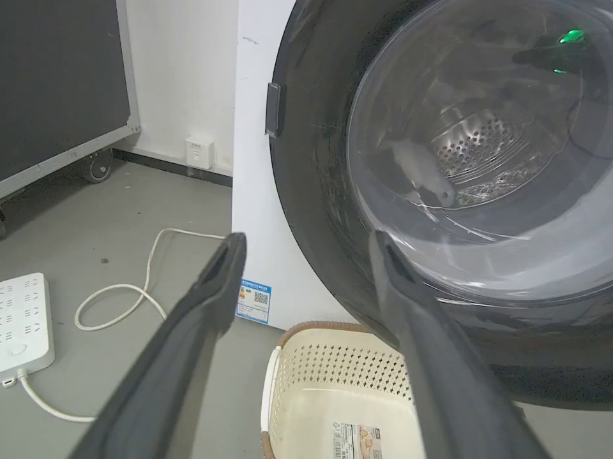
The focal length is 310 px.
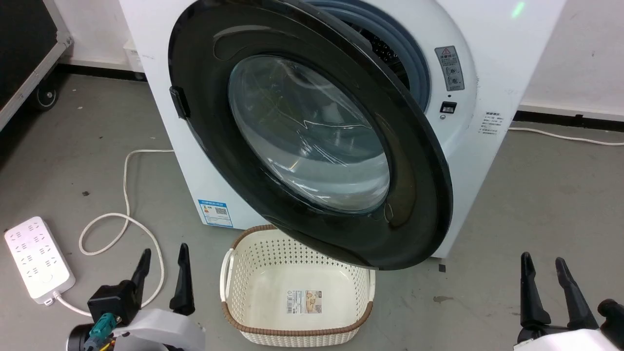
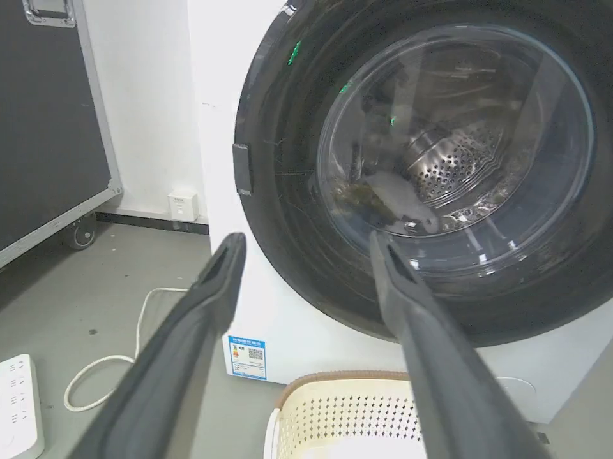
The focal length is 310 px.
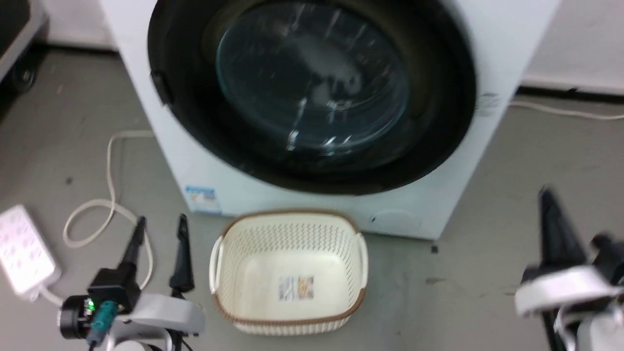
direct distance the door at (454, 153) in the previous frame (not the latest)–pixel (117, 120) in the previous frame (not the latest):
41.5 in
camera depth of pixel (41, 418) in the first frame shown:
19.2 in
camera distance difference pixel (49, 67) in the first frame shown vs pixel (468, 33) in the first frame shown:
16.2 in
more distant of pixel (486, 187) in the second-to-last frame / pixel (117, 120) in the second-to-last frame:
pixel (117, 120) in the second-to-last frame
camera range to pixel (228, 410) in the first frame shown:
21.1 in
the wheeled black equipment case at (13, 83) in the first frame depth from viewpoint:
26.2 in
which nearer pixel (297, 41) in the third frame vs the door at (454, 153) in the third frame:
pixel (297, 41) in the third frame
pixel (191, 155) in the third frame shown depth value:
40.0 in
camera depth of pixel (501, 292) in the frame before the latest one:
15.0 in
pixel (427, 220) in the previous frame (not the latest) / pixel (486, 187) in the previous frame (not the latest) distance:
3.4 in
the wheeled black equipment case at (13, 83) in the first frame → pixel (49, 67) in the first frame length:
4.0 in
